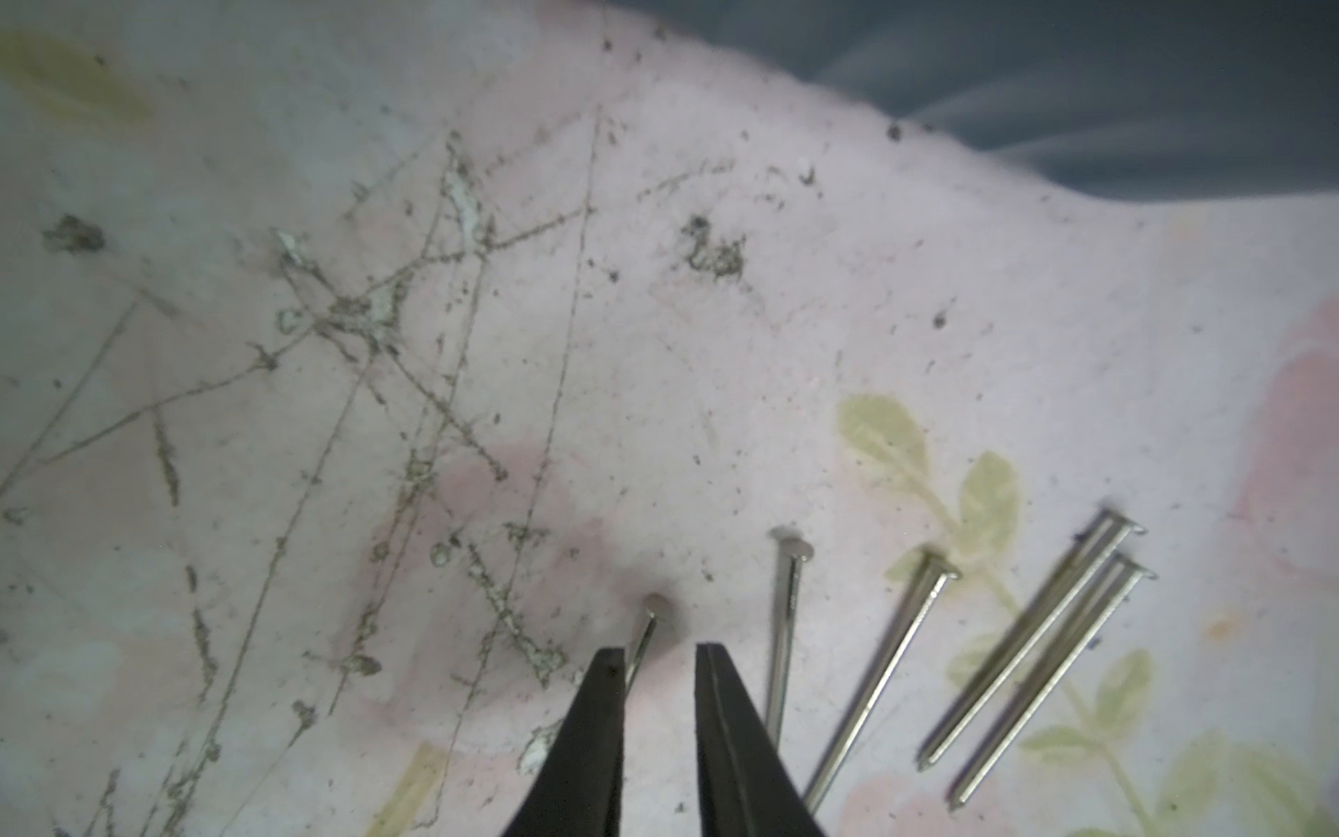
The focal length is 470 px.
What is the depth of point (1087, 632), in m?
0.11
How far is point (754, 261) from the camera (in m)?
0.09
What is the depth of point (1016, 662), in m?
0.11
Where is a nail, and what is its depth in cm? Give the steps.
Position in the image: (1076, 570)
Edge pixels: (926, 739), (1125, 518)
Size in the image = √((1125 - 926)² + (739 - 518)²) = 297 px
Actual size ≈ 6.7 cm
Distance from the camera = focal length × actual size / size in the image = 470 × 6.7 / 297 = 10.6 cm
